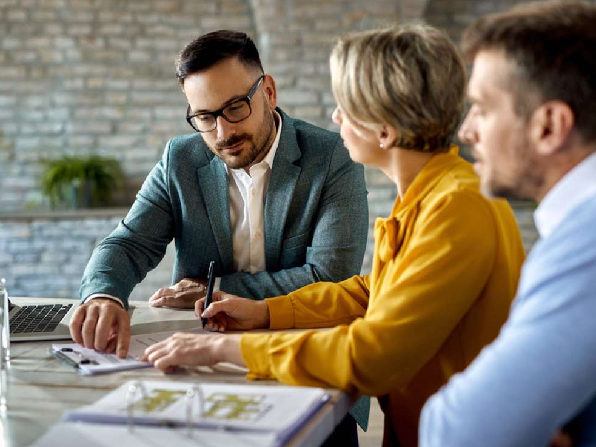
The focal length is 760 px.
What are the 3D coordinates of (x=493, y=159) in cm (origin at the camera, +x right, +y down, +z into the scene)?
(27, -9, 105)

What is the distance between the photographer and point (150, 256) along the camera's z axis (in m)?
2.11

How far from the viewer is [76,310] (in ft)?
5.28

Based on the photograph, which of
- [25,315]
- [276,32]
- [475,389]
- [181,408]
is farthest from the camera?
[276,32]

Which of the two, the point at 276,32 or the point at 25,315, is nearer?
the point at 25,315

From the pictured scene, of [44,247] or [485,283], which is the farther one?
[44,247]

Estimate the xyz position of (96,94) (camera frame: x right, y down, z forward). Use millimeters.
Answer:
(-1466, -934, 5572)

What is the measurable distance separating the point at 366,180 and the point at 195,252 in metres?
2.99

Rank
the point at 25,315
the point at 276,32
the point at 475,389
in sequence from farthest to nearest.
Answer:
the point at 276,32
the point at 25,315
the point at 475,389

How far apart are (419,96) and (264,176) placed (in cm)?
88

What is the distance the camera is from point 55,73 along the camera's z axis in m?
5.55

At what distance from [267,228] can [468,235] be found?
0.93 metres

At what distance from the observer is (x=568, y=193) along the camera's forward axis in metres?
0.98

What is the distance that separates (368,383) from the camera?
1236 millimetres

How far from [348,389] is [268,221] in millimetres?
908

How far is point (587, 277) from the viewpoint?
84cm

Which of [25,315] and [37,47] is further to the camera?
[37,47]

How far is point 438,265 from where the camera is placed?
1220 mm

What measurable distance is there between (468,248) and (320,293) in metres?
0.50

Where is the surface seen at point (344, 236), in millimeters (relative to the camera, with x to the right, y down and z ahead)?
(123, 34, 2015)

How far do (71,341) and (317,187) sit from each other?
79 centimetres

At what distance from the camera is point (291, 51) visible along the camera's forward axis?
496 cm

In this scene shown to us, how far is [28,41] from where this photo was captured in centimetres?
551
